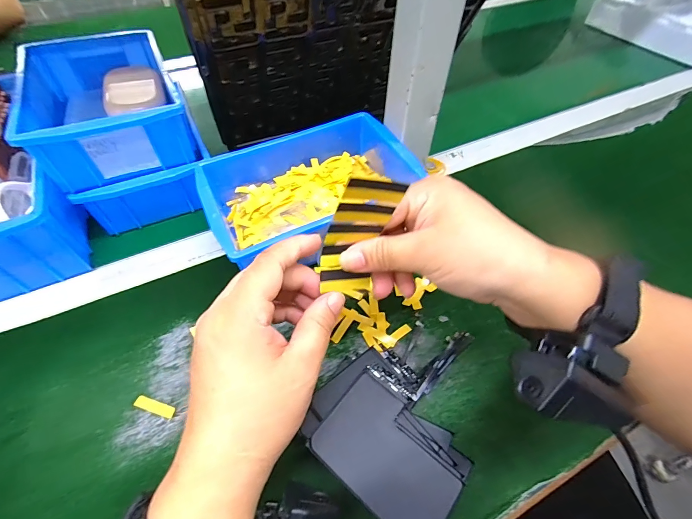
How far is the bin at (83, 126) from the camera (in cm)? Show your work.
Opposite edges: (4, 135), (199, 136)
Actual span ≈ 20.0 cm
Apparent span = √((199 - 4)² + (136 - 135)²) = 195 px
Focal length ≈ 340 px
Depth = focal length × actual span / apparent span = 340 × 20.0 / 195 = 34.9 cm
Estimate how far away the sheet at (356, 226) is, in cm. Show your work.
Opposite edges: (378, 180), (337, 292)
Actual span ≈ 7.2 cm
Apparent span = √((378 - 337)² + (292 - 180)²) = 119 px
Depth = focal length × actual span / apparent span = 340 × 7.2 / 119 = 20.6 cm
